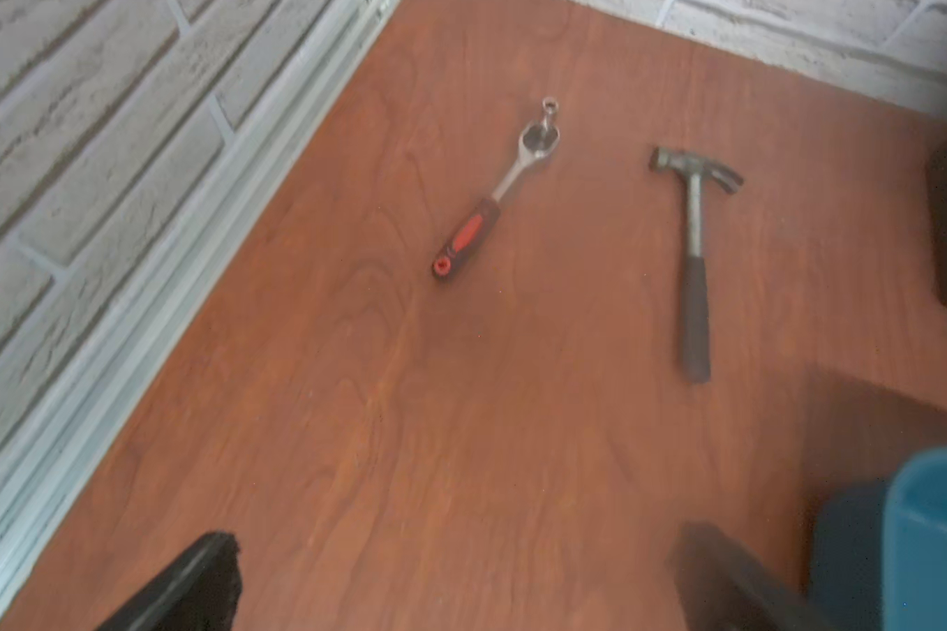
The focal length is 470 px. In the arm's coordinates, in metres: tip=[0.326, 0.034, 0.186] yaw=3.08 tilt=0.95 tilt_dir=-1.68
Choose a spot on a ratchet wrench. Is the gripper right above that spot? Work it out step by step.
Ratchet wrench: pixel (499, 193)
Going straight down, the gripper lands at: (440, 539)
Error right in the picture ≈ 0.038 m
Error up in the picture ≈ 0.209 m
Picture right, in the arm's axes = (cos(yaw), sin(yaw)) = (cos(3.08), sin(3.08)) = (-0.998, 0.062)
Picture up, in the arm's axes = (-sin(yaw), cos(yaw)) = (-0.062, -0.998)
Move = error right · picture right + error up · picture up = 0.038 · (-0.998, 0.062) + 0.209 · (-0.062, -0.998) = (-0.051, -0.206) m
Goal = tip + move = (0.326, 0.034) + (-0.051, -0.206) = (0.275, -0.172) m
Distance to move = √((-0.051)² + (-0.206)²) = 0.212 m
Lined up (within 0.02 m)? 0.212 ≥ 0.02, so no
